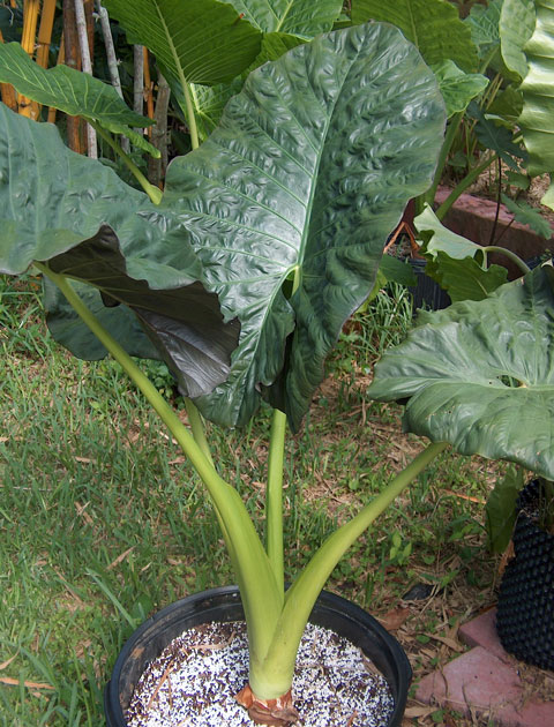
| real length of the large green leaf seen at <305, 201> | 0.45 m. |
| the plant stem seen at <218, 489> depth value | 1.25 m. |
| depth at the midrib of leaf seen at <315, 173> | 1.34 m. |
